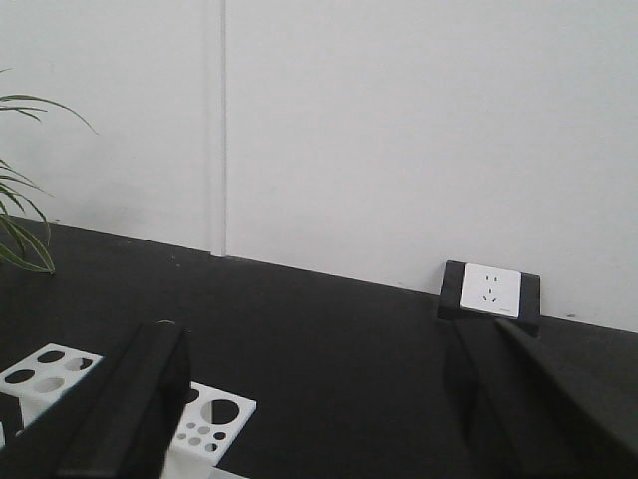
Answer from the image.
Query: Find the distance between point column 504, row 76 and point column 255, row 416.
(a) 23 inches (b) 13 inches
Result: (a)
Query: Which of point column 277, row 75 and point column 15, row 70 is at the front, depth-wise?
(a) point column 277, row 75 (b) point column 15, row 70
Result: (a)
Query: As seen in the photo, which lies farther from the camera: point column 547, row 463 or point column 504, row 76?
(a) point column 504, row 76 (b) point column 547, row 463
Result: (a)
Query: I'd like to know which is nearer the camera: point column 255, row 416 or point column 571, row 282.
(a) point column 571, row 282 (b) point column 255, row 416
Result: (b)
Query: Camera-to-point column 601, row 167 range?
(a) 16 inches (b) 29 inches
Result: (b)
